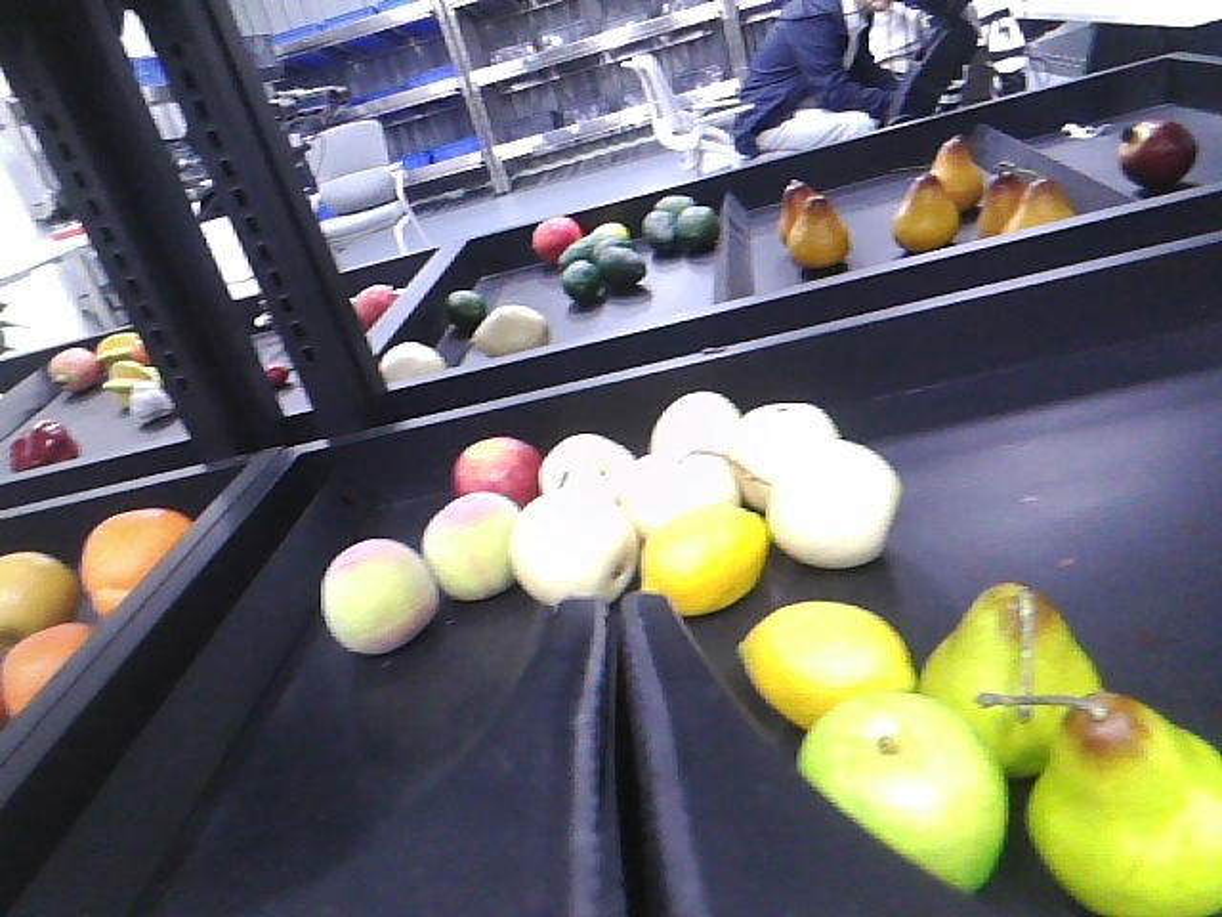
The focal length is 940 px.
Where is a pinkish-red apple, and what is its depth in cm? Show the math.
Pixel: (554, 234)
Edges: (537, 255), (571, 218)
Size in the image = √((571 − 537)² + (255 − 218)²) = 50 px
True size ≈ 8.0 cm
Depth = focal length × true size / size in the image = 940 × 8.0 / 50 = 150.4 cm
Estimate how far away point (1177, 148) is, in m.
1.065
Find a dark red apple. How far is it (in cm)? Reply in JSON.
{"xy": [1156, 148], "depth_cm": 106.5}
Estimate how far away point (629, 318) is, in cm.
121.4
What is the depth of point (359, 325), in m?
0.927
